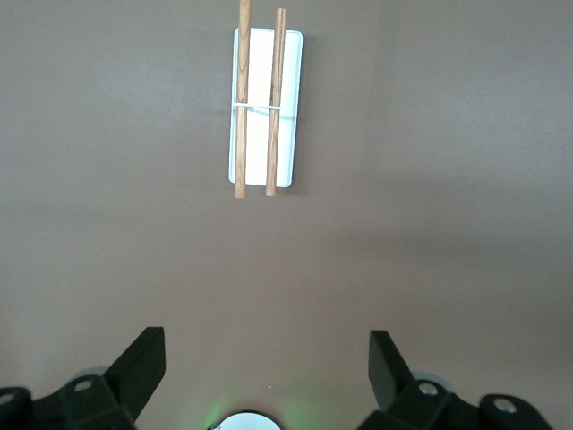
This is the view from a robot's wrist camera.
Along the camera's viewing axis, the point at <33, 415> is 10.1 centimetres out.
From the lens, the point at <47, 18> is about 54.0 centimetres away.
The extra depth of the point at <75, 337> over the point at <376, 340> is 53.2 centimetres.
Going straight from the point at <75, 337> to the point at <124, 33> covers 56.1 centimetres.
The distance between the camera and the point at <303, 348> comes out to 65.3 centimetres.
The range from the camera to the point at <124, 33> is 54.0 centimetres.
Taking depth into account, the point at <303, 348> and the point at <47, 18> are 69.8 centimetres apart.
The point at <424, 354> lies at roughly 64.2 centimetres from the camera.
